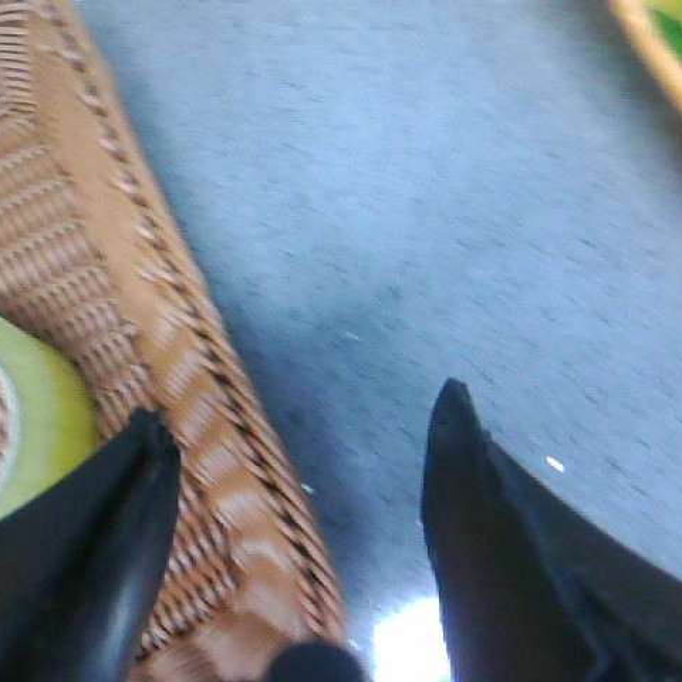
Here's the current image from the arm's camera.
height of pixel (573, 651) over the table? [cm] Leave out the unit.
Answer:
24.8
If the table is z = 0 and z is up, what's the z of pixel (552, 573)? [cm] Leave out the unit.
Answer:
24.4
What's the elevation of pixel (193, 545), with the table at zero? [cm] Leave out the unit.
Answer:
1.7
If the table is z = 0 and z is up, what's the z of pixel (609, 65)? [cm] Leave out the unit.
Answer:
0.0
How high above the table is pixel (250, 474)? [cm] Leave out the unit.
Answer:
5.8
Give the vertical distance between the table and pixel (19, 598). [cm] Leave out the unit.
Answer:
25.8
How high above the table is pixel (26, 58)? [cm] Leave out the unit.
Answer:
4.8
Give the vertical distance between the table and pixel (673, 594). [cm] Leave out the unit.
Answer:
25.0
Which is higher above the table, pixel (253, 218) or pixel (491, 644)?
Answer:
pixel (491, 644)
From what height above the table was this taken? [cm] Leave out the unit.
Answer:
32.8
